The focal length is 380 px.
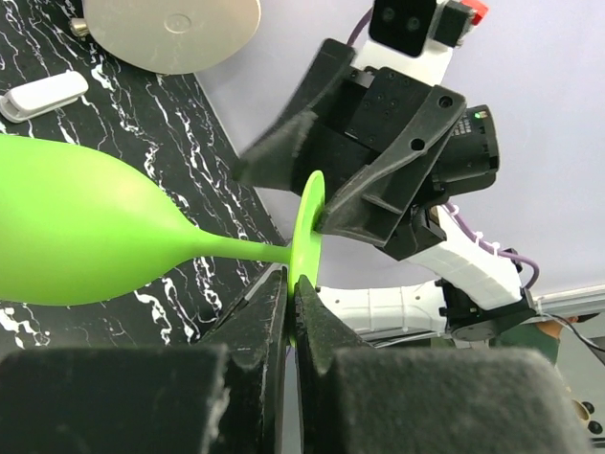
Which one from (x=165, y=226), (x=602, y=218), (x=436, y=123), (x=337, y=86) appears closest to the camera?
(x=165, y=226)

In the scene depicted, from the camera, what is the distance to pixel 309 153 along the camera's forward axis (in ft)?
0.80

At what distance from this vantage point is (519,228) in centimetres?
71.7

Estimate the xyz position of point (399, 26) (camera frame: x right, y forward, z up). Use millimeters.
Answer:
(62, 238, 127)

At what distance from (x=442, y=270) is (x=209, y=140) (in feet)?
1.66

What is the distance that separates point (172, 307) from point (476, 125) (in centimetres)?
45.1

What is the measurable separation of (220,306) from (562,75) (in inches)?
25.98

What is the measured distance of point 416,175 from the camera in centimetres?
21.6

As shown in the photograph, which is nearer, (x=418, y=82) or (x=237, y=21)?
(x=418, y=82)

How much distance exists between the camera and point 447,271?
0.43 meters

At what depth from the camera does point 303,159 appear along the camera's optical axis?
24.3 centimetres

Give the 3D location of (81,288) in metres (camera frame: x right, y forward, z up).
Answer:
(-0.083, 0.138, -0.023)

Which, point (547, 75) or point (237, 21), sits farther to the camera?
point (547, 75)

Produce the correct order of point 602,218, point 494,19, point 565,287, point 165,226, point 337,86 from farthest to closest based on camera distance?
point 565,287, point 602,218, point 494,19, point 337,86, point 165,226

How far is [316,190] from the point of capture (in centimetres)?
16.3

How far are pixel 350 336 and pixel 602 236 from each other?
0.79 metres

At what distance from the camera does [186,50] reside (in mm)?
586

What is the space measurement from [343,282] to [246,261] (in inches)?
11.46

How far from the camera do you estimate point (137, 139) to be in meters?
0.58

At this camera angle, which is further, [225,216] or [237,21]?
[225,216]

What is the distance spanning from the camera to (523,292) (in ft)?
1.53

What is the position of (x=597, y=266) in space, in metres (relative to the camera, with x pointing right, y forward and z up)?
(0.549, 0.700, -0.074)

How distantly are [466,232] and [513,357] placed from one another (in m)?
0.42
